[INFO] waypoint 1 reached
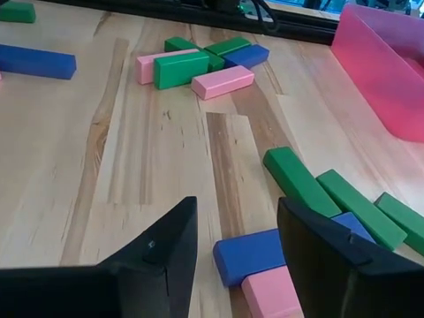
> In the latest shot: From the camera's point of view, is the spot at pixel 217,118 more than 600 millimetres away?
no
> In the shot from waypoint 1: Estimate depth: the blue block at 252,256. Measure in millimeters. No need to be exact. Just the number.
173
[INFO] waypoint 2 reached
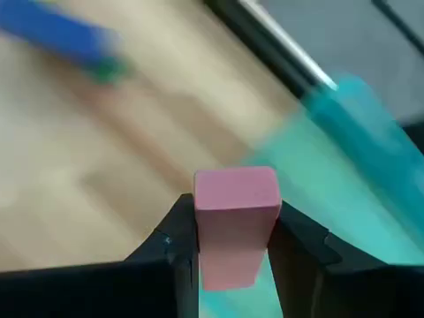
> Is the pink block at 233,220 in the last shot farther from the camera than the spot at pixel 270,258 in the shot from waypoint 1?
no
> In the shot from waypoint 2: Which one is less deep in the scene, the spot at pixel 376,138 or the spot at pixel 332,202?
spot at pixel 376,138
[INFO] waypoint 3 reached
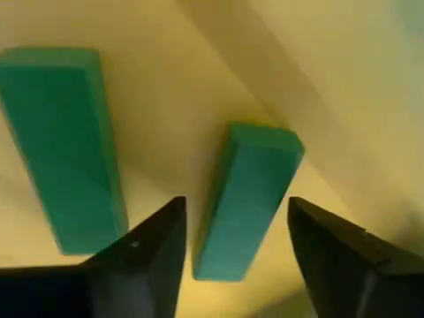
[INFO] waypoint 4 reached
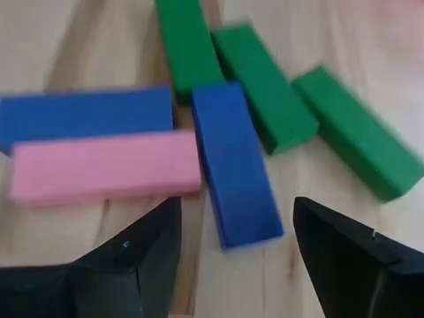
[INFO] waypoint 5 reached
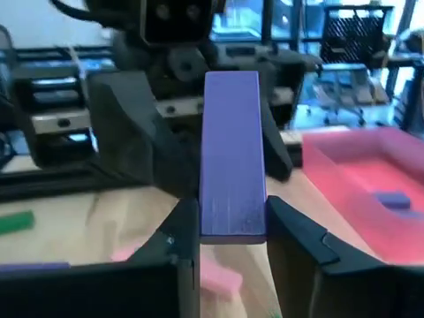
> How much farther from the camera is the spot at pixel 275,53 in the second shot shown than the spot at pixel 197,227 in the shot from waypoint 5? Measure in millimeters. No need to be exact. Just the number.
180
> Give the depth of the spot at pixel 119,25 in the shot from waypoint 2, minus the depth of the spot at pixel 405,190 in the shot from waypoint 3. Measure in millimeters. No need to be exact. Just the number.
110
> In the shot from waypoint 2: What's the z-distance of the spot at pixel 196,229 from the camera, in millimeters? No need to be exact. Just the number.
77
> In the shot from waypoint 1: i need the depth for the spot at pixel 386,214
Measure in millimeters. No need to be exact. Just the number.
220
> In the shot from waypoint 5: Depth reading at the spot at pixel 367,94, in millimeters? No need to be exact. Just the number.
3391
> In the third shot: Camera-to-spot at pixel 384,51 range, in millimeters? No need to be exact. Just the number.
93
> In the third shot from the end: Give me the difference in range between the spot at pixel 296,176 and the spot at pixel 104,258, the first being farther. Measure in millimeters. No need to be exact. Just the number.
59
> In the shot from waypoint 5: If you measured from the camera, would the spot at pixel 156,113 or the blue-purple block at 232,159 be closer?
blue-purple block at 232,159
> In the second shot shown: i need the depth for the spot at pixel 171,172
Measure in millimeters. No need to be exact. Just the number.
233
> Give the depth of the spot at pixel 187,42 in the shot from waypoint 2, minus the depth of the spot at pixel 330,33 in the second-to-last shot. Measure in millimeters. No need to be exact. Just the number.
73
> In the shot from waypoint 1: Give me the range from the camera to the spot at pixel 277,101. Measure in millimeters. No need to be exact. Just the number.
327
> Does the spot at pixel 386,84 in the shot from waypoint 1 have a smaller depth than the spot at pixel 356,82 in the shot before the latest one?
no
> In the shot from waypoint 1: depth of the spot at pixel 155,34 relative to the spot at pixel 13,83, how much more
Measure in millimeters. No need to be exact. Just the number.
123
